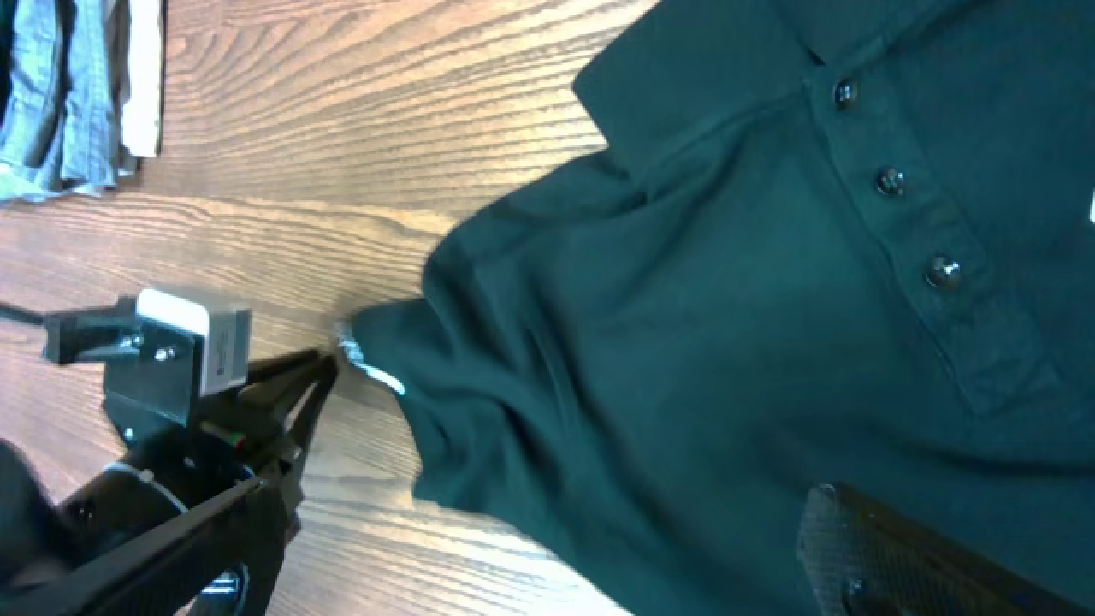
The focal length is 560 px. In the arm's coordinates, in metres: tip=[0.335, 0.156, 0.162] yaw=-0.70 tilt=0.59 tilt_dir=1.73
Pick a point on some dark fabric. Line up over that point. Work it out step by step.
Dark fabric: pixel (681, 348)
Spot straight below the gripper: (719, 364)
Offset right in the picture ≈ -0.017 m
Offset up in the picture ≈ 0.006 m
Picture right, in the arm's axes = (cos(yaw), sin(yaw)) = (cos(-0.70), sin(-0.70)) = (0.765, -0.644)
Picture up, in the arm's axes = (-sin(yaw), cos(yaw)) = (0.644, 0.765)
Move = offset right · picture right + offset up · picture up = -0.017 · (0.765, -0.644) + 0.006 · (0.644, 0.765) = (-0.009, 0.016) m
Target = tip + move = (0.335, 0.156) + (-0.009, 0.016) = (0.326, 0.172) m
Length of the move = √((-0.009)² + 0.016²) = 0.018 m
Lined up before the move (within 0.02 m)? 0.018 < 0.02, so yes
